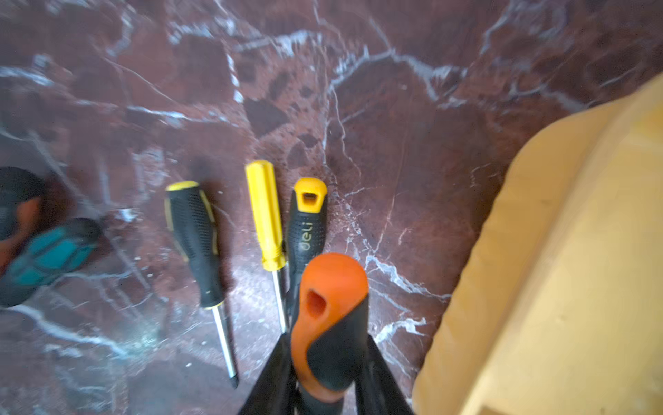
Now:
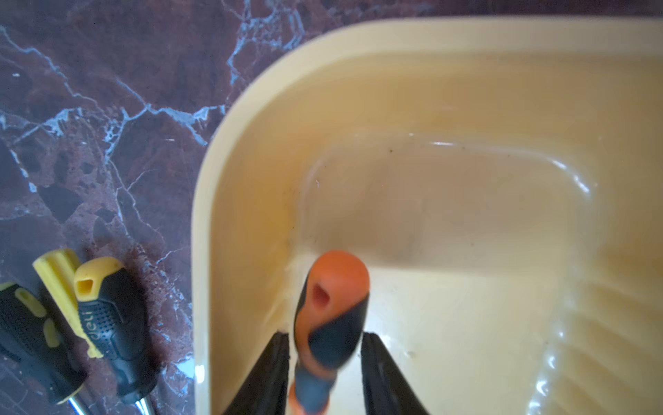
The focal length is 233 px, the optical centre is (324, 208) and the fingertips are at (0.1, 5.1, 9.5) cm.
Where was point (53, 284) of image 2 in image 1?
[259, 192]
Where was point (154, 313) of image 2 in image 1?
[326, 242]
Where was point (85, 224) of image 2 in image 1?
[283, 145]
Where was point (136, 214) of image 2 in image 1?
[341, 146]
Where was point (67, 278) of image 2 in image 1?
[271, 189]
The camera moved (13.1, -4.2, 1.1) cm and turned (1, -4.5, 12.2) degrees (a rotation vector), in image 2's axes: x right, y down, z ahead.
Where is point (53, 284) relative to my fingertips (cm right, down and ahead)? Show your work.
Same point in image 1: (259, 192)
Lens distortion: small
Without the rotation = (259, 192) rotated by (-1, 4.5, -12.2) degrees = (277, 208)
Parallax in x = 277 − 53 = 224 px
Pixels from centre = 277 − 324 = -47 px
Depth = (focal length × move right − pixels from centre × move ahead) / parallax = (233 × 13.1 − (-47) × 1.1) / 224 = (3052.3 − (-51.7)) / 224 = 3104 / 224 = 13.9 cm
Right of the camera ≈ -16.2 cm
Down from the camera ≈ 4.2 cm
From the fingertips = (right, down, depth) − fingertips = (-16.2, 4.2, 13.9) − (0.1, 5.1, 9.5) = (-16.3, -0.9, 4.4) cm
Between the fingers? no
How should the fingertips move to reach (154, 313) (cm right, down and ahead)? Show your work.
Same point in image 1: (326, 242)
Lens distortion: small
Without the rotation = (326, 242) rotated by (-1, 4.5, -12.2) degrees = (352, 243)
Parallax in x = 352 − 154 = 198 px
Pixels from centre = 352 − 324 = 28 px
Depth = (focal length × move right − pixels from centre × move ahead) / parallax = (233 × 13.1 − 28 × 1.1) / 198 = (3052.3 − 30.8) / 198 = 3021.5 / 198 = 15.3 cm
Right of the camera ≈ -11.2 cm
Down from the camera ≈ 6.5 cm
From the fingertips = (right, down, depth) − fingertips = (-11.2, 6.5, 15.3) − (0.1, 5.1, 9.5) = (-11.3, 1.4, 5.8) cm
Between the fingers? no
